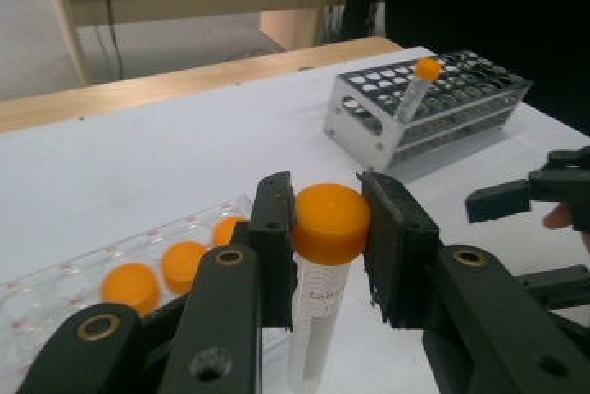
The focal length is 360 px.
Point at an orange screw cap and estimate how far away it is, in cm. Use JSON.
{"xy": [182, 256], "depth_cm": 14.7}
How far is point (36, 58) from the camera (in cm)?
176.4
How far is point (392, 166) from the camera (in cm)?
37.7
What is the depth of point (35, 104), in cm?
43.2
